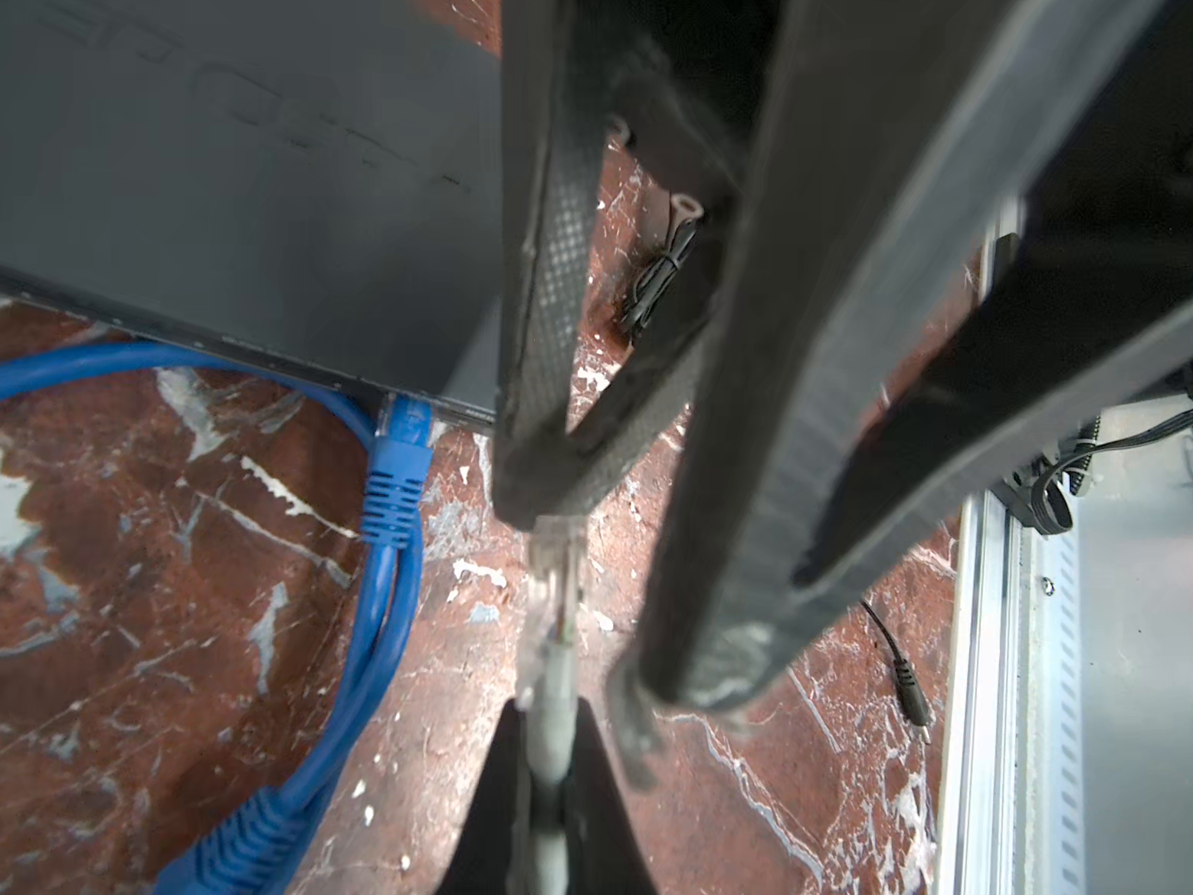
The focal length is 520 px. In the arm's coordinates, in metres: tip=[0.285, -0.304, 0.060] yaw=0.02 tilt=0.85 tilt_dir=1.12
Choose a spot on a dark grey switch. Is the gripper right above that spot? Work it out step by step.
Dark grey switch: pixel (175, 175)
Spot straight below the gripper: (456, 687)
Offset right in the picture ≈ -0.073 m
Offset up in the picture ≈ 0.099 m
Picture right, in the arm's axes = (cos(yaw), sin(yaw)) = (cos(0.02), sin(0.02)) = (1.000, 0.020)
Picture up, in the arm's axes = (-sin(yaw), cos(yaw)) = (-0.020, 1.000)
Move = offset right * picture right + offset up * picture up = -0.073 * (1.000, 0.020) + 0.099 * (-0.020, 1.000) = (-0.075, 0.098) m
Goal = tip + move = (0.285, -0.304) + (-0.075, 0.098) = (0.210, -0.206) m
Length of the move = sqrt((-0.075)^2 + 0.098^2) = 0.123 m
Lined up (within 0.02 m)? 0.123 >= 0.02, so no
